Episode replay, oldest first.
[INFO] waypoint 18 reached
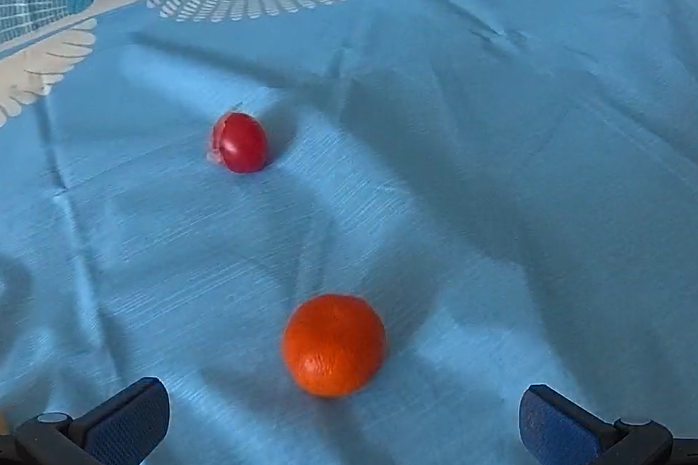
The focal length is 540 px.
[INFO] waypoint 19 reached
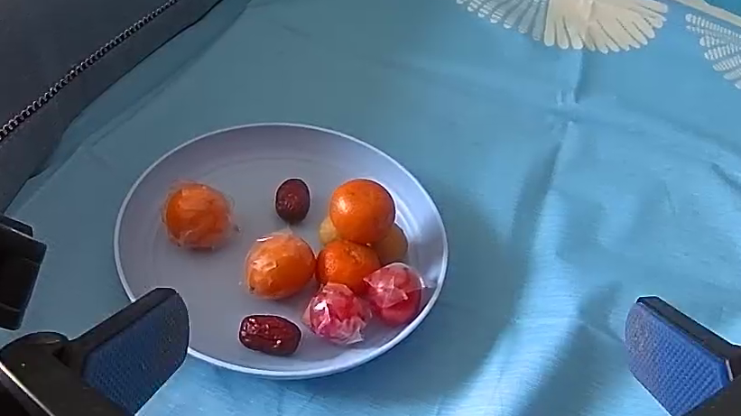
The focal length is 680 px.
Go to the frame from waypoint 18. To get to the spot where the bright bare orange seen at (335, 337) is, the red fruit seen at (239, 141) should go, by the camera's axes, 49 mm right, 83 mm down and 82 mm back.
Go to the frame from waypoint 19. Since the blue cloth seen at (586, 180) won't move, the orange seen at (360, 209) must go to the right in the image to meet it.
